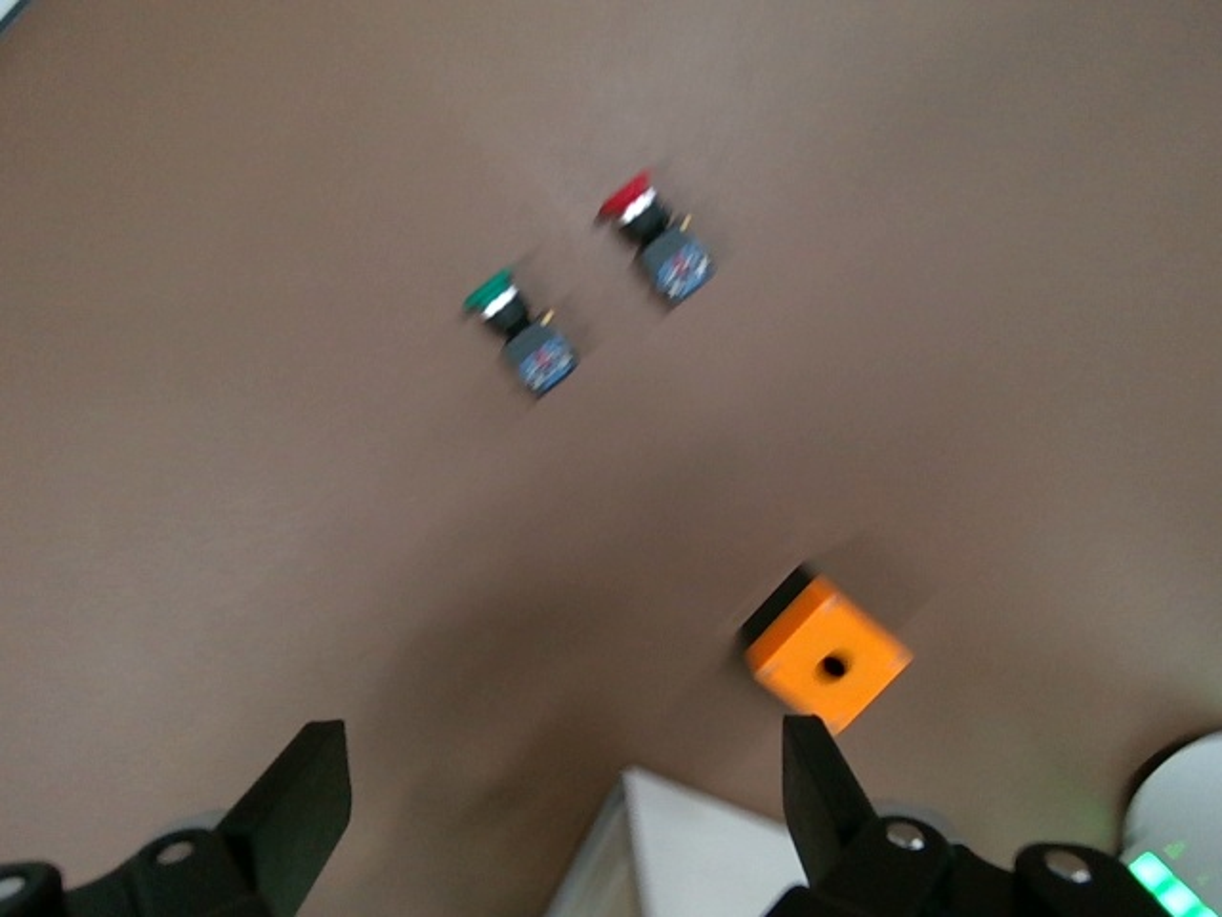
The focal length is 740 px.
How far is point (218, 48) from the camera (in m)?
0.449
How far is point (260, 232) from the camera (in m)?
0.474
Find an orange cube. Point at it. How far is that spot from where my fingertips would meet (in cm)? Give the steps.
Where the fingertips would meet: pixel (566, 730), depth ≈ 16.4 cm
Orange cube: pixel (816, 650), depth ≈ 49.3 cm
Ahead = object depth - fingertip depth = 49.3 - 16.4 = 32.9 cm
Right of the fingertips ≈ 14.5 cm
Down from the fingertips ≈ 6.7 cm
Distance = √(ahead² + right² + down²) = √(32.9² + 14.5² + 6.7²) = 36.6 cm
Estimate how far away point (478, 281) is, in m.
0.487
